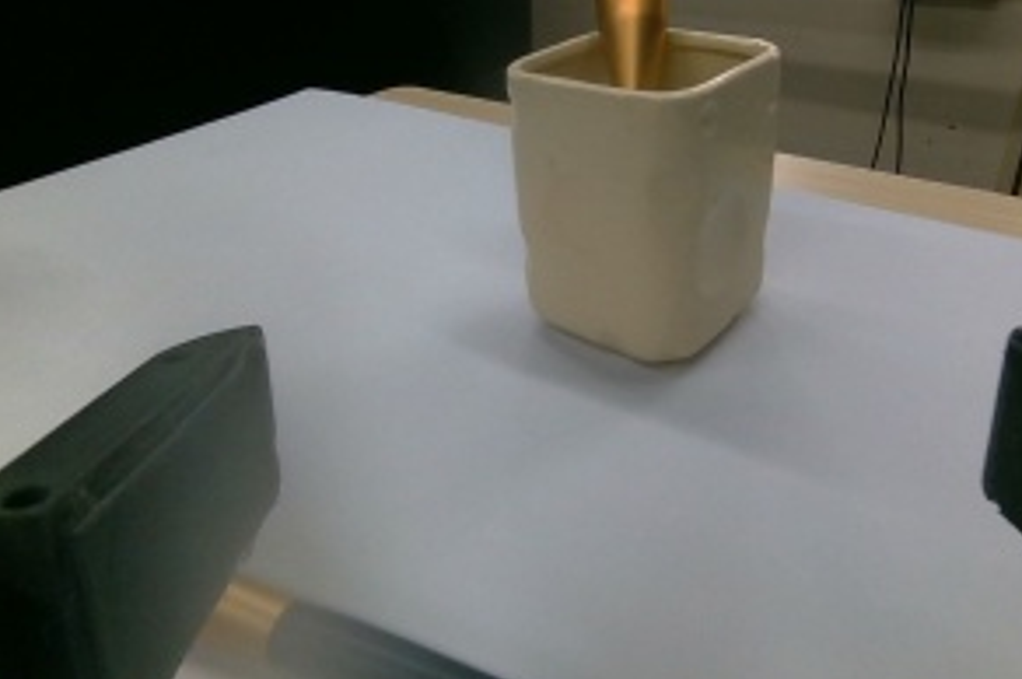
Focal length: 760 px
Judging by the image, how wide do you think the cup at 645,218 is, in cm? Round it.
10 centimeters or so.
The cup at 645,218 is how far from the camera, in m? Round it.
Its depth is about 0.26 meters.
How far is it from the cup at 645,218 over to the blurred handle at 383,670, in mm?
I get 156 millimeters.
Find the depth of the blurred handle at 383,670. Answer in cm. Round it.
I'd say 18 centimeters.
